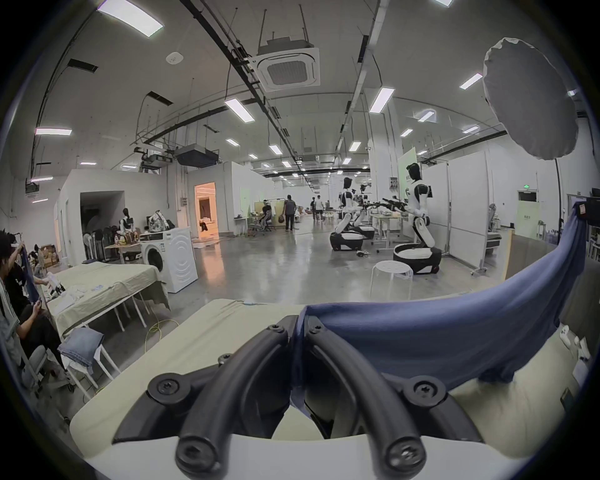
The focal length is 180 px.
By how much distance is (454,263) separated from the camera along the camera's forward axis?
227.4cm

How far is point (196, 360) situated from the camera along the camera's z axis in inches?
18.81

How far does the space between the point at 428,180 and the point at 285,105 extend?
19.144ft

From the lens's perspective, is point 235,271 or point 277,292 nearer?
point 277,292

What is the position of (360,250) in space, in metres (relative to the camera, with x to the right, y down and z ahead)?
(1.288, 0.213, 3.675)

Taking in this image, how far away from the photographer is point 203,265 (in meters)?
3.262

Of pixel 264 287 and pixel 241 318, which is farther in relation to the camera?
pixel 264 287

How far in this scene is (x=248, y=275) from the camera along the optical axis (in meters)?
2.705

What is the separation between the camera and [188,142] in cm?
590.3

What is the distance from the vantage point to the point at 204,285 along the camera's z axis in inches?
90.76

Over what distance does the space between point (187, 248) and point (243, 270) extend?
1.055 m

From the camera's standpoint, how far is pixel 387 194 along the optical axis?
530.1cm

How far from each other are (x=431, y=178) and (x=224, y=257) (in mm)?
4934

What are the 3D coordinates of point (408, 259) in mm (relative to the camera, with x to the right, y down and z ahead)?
(1454, 256, 2103)

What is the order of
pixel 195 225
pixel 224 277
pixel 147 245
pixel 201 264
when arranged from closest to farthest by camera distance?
pixel 147 245
pixel 224 277
pixel 201 264
pixel 195 225

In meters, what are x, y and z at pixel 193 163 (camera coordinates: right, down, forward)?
(-4.150, -3.024, 5.693)

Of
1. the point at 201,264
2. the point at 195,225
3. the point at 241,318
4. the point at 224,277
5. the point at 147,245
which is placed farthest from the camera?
the point at 195,225

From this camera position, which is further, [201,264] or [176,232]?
[201,264]

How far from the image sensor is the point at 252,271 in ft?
9.499

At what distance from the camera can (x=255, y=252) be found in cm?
417.1

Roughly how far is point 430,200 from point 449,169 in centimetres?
95.6

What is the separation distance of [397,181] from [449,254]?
3.314 metres

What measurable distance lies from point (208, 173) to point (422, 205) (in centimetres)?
748.2
